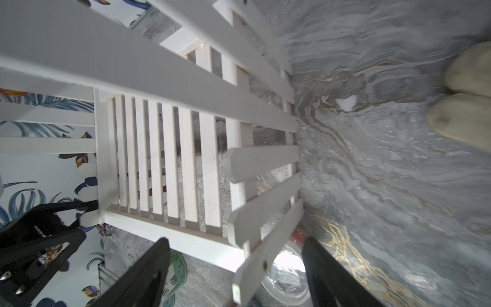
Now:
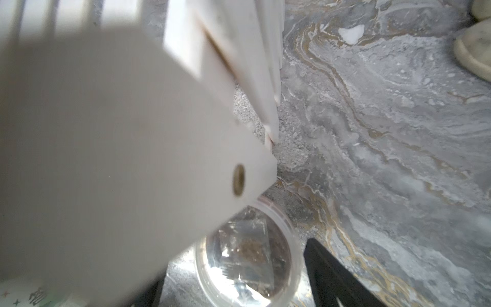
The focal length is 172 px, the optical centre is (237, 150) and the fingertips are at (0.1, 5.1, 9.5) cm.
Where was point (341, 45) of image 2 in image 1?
[339, 112]
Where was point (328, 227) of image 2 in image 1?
[344, 245]
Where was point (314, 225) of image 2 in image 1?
[333, 244]
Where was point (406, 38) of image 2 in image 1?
[392, 104]
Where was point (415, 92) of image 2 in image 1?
[402, 148]
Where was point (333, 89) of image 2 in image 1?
[336, 147]
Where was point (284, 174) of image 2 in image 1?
[308, 208]
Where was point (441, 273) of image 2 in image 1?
[430, 281]
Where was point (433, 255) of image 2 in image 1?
[423, 269]
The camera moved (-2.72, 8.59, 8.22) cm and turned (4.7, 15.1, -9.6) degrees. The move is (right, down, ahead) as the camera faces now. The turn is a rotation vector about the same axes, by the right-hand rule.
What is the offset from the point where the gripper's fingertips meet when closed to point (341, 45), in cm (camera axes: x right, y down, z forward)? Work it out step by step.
Same point in image 1: (339, 112)
Lens distortion: small
With the camera's turn undone = (339, 112) rotated by (-4.7, -15.1, 9.6) degrees = (287, 142)
Shift in y = 142 − 45 = 97 px
Pixels from centre = 142 − 150 = -8 px
Depth = (focal length × move down − pixels from centre × move ahead) ÷ shift = (172 × 8.59 − (-8) × 8.22) ÷ 97 = (1477.48 − (-65.76)) ÷ 97 = 1543.24 ÷ 97 = 15.9 cm
Right of the camera ≈ 9.5 cm
Down from the camera ≈ -9.0 cm
From the fingertips = (right, down, depth) − fingertips = (9.5, -9.0, 15.9) − (0.1, 5.1, 9.5) = (9.4, -14.1, 6.4) cm
Between the fingers? no
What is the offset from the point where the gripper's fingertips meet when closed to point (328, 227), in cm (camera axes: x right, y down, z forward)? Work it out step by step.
Same point in image 1: (344, 245)
Lens distortion: small
With the camera's turn undone = (344, 245) rotated by (-4.7, -15.1, 9.6) degrees = (276, 265)
Shift in x = 276 − 328 = -52 px
Pixels from centre = 276 − 237 = 39 px
Depth = (focal length × move right − pixels from centre × move ahead) ÷ shift = (172 × (-2.72) − 39 × 8.22) ÷ (-52) = (-467.84 − 320.58) ÷ (-52) = -788.42 ÷ (-52) = 15.2 cm
Right of the camera ≈ 8.1 cm
Down from the camera ≈ 6.3 cm
From the fingertips = (right, down, depth) − fingertips = (8.1, 6.3, 15.2) − (0.1, 5.1, 9.5) = (8.0, 1.2, 5.7) cm
Between the fingers? no
